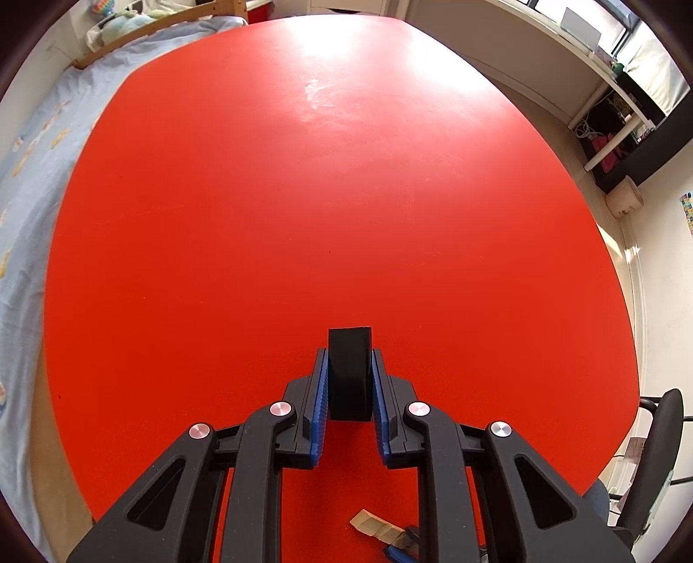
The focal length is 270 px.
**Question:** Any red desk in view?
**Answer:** Yes

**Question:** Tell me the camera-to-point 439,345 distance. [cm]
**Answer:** 13.5cm

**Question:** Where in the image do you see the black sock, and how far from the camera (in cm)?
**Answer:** No black sock visible

